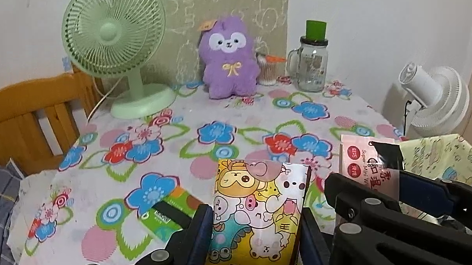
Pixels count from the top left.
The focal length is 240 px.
quick one: does the green desk fan move right or left to get to the yellow cartoon tissue pack? Right.
Express, in the camera's frame, the shift needed to bring the yellow cartoon tissue pack at (258, 220) to the location of the purple plush at (228, 58): left/right, up/down, forward/back. Report lengths in centimetres. Left by 5.8 cm, up by 24.6 cm and forward by 42.8 cm.
Which horizontal direction in the frame leads the yellow cartoon tissue pack to the green packet? Left.
Would carrying the green packet to the yellow cartoon tissue pack move it farther from the camera or closer to the camera? Closer.
Camera-relative depth: does the purple plush move closer or farther to get to the green desk fan? Closer.
